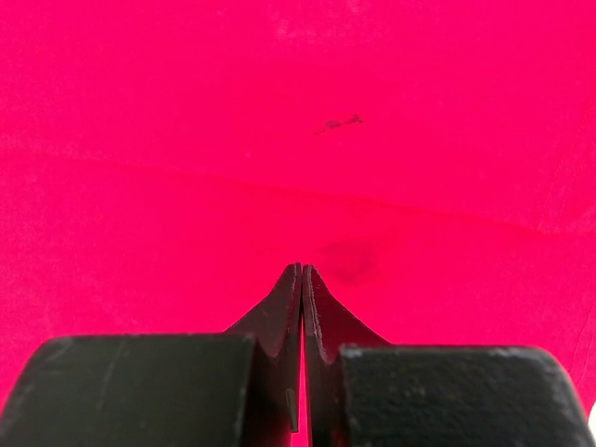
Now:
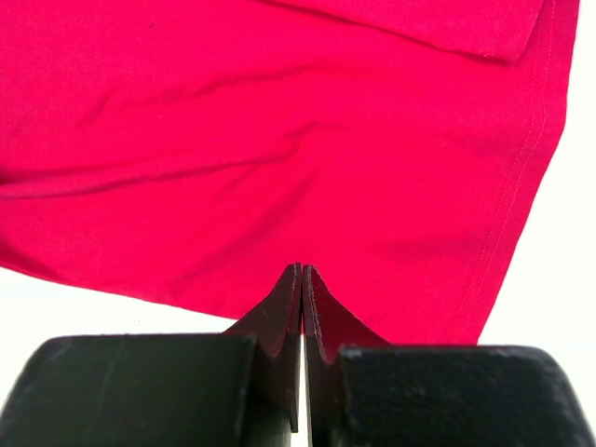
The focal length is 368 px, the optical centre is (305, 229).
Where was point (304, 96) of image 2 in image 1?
[310, 227]
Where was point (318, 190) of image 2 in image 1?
hidden
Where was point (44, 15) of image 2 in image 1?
out of view
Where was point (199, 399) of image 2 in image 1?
on the gripper
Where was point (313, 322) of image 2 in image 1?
on the gripper
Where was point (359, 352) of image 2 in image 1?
on the gripper
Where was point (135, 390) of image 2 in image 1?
on the gripper
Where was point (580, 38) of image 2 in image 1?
out of view
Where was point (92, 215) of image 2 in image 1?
hidden
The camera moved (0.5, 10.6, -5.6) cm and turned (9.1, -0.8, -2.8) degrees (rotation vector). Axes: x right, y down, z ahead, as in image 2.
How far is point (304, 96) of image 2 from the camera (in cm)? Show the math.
Same point in image 1: (310, 227)
Lens distortion: small
Corrected for the turn = (310, 227) rotated by (-9.1, 0.8, 2.8) degrees = (314, 286)
Disparity in y = 286 - 96 = 190 px
Pixels from centre = 286 - 229 = 57 px
Depth = (focal length * move down - pixels from centre * move ahead) / disparity = (368 * 10.6 - 57 * (-5.6)) / 190 = (3900.8 - (-319.2)) / 190 = 4220 / 190 = 22.2 cm
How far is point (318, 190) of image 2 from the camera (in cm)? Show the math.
Same point in image 1: hidden, so can't triangulate
Depth by eye: about 23.2 cm
